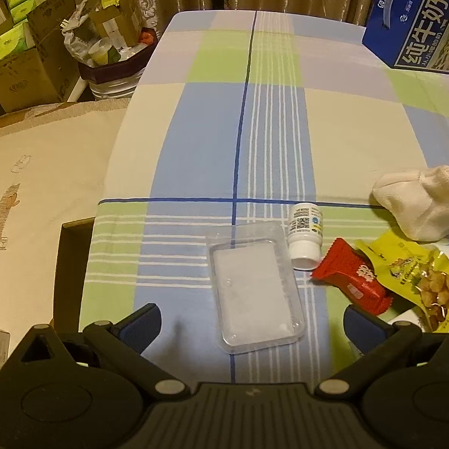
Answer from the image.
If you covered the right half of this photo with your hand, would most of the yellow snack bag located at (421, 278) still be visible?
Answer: no
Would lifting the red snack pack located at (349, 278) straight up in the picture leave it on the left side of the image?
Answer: no
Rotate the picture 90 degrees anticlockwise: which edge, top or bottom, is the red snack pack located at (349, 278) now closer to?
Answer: top
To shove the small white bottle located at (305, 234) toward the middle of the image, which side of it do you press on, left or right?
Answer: right
